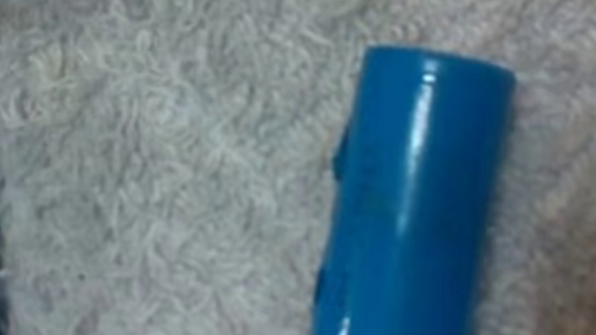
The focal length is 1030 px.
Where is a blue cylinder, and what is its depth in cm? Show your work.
Location: (417, 161)
Opposite edges: (315, 294), (467, 321)
Span in the image = sqrt((467 - 315)**2 + (321 - 294)**2) = 154 px
Physical span ~ 1.8 cm
Distance = focal length * physical span / span in the image = 1030 * 1.8 / 154 = 12.0 cm
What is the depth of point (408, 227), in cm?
11.7
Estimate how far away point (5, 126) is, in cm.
15.6
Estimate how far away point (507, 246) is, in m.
0.125
